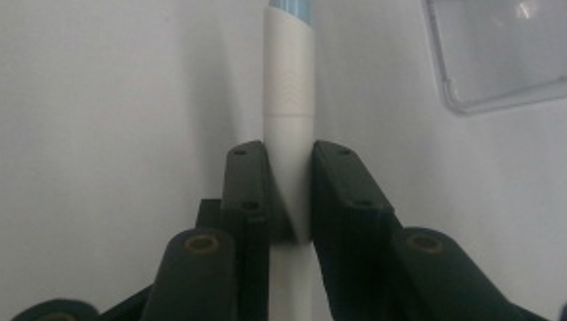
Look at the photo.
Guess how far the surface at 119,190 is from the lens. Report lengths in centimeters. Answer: 13 cm
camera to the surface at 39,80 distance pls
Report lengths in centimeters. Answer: 12 cm
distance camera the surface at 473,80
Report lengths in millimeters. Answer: 156 mm
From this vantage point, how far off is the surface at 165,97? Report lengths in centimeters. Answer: 13 cm
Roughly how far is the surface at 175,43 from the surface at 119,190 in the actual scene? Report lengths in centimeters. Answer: 5 cm
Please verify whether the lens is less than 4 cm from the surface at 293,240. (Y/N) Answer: N
